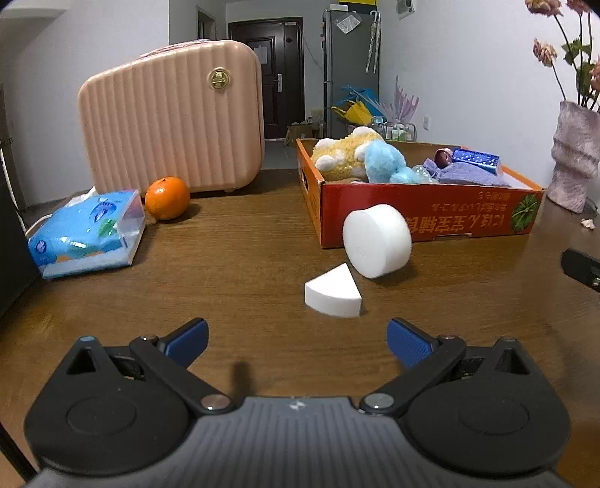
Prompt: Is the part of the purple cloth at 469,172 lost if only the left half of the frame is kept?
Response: Yes

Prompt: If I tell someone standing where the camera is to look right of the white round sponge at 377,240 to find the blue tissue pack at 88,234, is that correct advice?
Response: No

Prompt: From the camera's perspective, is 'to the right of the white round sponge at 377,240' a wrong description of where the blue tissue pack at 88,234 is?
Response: Yes

